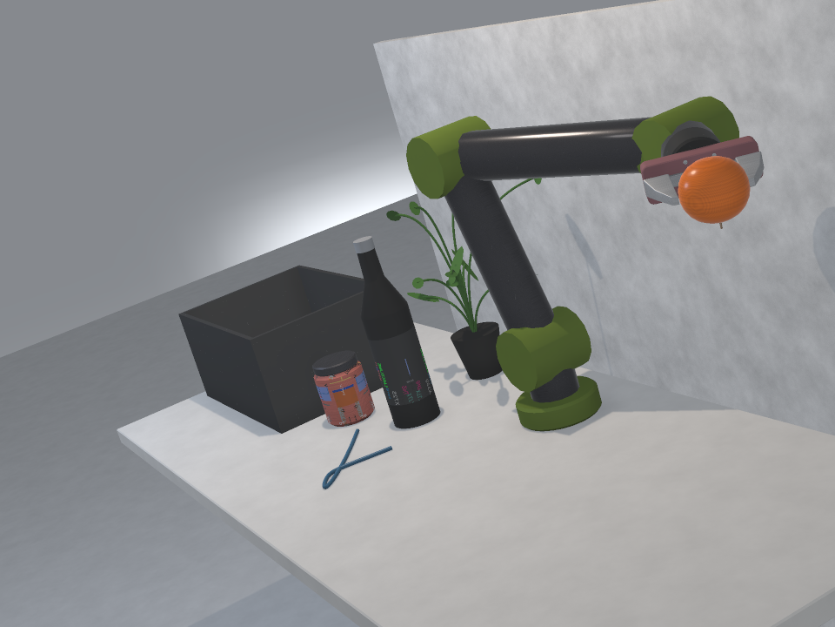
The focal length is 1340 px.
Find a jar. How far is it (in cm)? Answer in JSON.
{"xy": [343, 388], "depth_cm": 215.0}
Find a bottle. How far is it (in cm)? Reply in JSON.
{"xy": [394, 344], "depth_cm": 204.1}
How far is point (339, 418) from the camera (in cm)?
216.6
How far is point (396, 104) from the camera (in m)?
2.701
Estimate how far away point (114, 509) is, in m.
4.004
